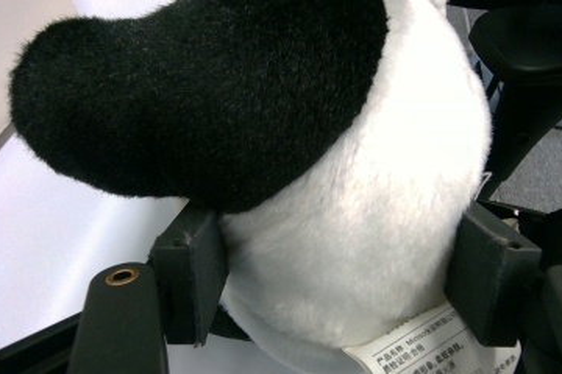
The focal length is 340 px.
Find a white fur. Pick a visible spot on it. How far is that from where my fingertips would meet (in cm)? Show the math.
Where the fingertips would meet: pixel (329, 206), depth: about 11.2 cm
White fur: pixel (341, 245), depth: about 7.7 cm
Forward = object depth - fingertip depth = 7.7 - 11.2 = -3.5 cm
Right of the fingertips: about -0.1 cm
Down from the fingertips: about 0.7 cm
Total distance = sqrt(forward^2 + right^2 + down^2) = sqrt((-3.5)^2 + (-0.1)^2 + 0.7^2) = 3.6 cm
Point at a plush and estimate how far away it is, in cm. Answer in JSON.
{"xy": [288, 111], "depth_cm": 6.7}
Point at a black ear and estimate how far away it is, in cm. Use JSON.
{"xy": [191, 102], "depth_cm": 7.5}
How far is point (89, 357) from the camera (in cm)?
4.8
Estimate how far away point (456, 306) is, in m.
0.084
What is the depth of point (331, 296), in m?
0.082
